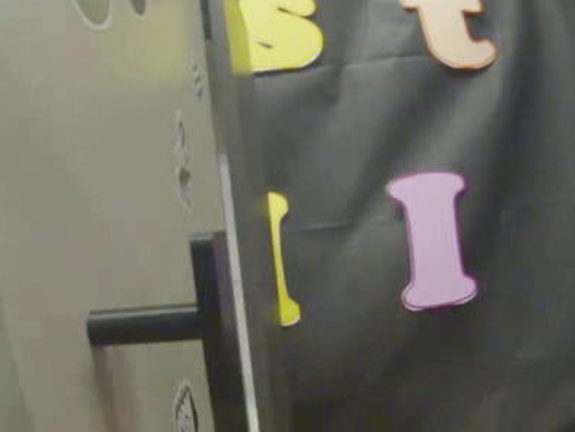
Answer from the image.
depth to the spot at [335, 315] (cm):
95.5
line length the spot at [531, 92] to the spot at [448, 368] (cm):
72.9
the spot at [448, 368] z distance from camera (cm):
95.3
the spot at [525, 224] to the spot at [468, 85] dist (cm):
36.1
est. distance the spot at [332, 180] to the spot at [335, 315] (cm):
31.3
the spot at [332, 180] observed depth (cm):
96.9
